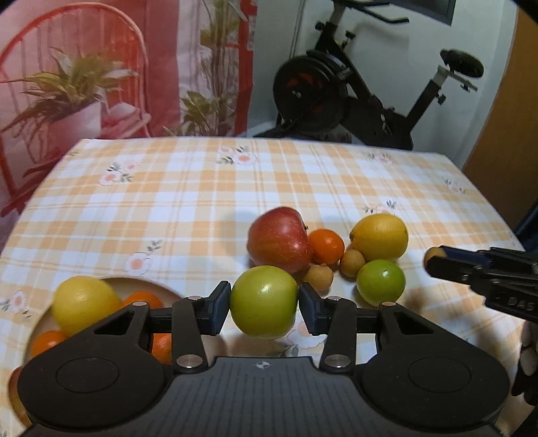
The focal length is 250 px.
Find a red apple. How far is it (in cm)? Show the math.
Pixel: (277, 241)
Endpoints: (248, 253), (306, 233)
Apparent size = √((306 − 248)² + (253 − 233)²) = 61 px
Physical size ≈ 5.4 cm
Distance from the camera = focal length × physical size / apparent size = 250 × 5.4 / 61 = 22.1 cm
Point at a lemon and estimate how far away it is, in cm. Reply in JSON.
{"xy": [380, 235], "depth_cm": 23.0}
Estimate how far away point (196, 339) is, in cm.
7.0
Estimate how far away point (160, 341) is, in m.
0.150
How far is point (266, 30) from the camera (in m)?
1.107
